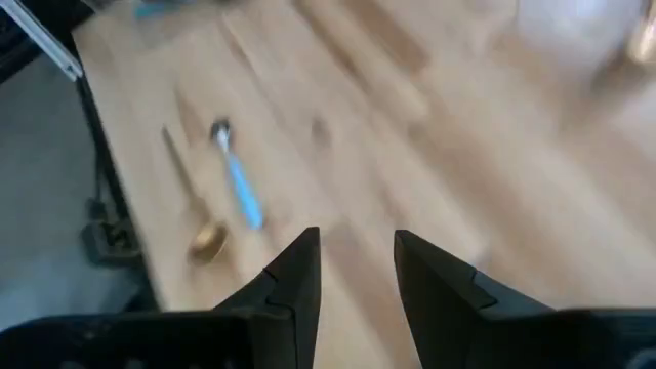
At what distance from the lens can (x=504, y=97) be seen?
1.097ft

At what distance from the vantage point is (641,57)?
304mm

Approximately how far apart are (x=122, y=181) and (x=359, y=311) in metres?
0.352

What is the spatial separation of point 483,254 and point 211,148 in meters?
0.329

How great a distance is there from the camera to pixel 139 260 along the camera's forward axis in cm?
38.5

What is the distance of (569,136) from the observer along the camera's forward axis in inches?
12.10

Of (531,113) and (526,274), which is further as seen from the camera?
(531,113)

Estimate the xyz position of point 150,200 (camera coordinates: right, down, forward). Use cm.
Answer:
(-23.3, 2.1, 41.5)

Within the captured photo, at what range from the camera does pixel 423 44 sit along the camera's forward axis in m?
0.377

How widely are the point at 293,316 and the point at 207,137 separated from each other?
0.404 metres

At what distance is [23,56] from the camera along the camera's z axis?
55.6 centimetres

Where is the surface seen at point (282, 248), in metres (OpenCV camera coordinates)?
(-0.055, 0.068, 0.350)

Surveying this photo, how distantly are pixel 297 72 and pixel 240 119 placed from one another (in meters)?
0.093

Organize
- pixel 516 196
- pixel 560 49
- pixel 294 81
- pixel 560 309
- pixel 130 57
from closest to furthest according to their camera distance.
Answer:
pixel 560 309 < pixel 516 196 < pixel 560 49 < pixel 294 81 < pixel 130 57

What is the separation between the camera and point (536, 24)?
0.348m

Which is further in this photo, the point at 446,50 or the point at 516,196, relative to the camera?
the point at 446,50

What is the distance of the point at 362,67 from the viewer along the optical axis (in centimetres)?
39.1
